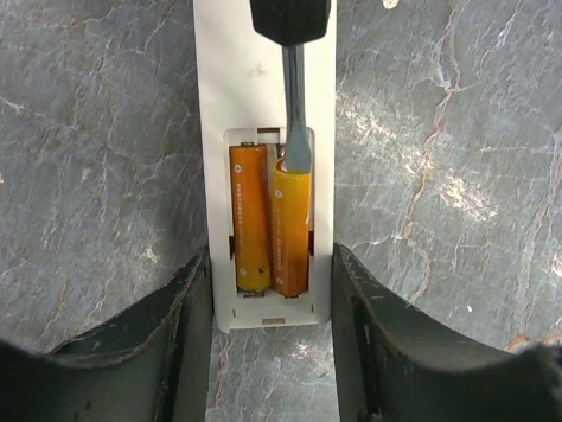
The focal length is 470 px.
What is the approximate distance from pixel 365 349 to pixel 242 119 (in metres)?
0.071

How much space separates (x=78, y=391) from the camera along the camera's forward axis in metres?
0.047

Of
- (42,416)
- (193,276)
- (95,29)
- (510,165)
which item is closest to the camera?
(42,416)

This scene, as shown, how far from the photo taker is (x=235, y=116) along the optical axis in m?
0.127

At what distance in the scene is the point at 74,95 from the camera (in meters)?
0.141

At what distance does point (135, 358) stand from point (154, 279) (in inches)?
3.49

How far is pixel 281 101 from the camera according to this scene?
5.00 inches

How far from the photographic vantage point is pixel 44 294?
149mm

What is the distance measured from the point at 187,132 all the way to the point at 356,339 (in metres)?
0.087

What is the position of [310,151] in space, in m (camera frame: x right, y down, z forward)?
(0.008, -0.016, 0.121)

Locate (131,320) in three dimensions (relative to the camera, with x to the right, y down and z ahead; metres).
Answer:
(-0.029, 0.021, 0.090)

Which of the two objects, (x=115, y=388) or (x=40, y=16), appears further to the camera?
(x=40, y=16)

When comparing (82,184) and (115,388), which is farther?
(82,184)

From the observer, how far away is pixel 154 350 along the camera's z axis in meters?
0.074

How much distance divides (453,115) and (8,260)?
152mm

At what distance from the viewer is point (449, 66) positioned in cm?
15.2

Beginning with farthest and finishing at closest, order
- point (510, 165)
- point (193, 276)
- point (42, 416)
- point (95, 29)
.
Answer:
point (510, 165) > point (95, 29) > point (193, 276) > point (42, 416)

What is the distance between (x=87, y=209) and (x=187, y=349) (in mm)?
75

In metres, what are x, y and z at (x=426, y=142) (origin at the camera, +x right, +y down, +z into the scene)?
(0.049, -0.023, 0.155)

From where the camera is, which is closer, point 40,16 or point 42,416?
point 42,416

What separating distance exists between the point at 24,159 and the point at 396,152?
4.66 inches

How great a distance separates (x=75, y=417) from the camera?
0.163 feet

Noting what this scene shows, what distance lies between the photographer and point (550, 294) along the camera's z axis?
16.8 cm
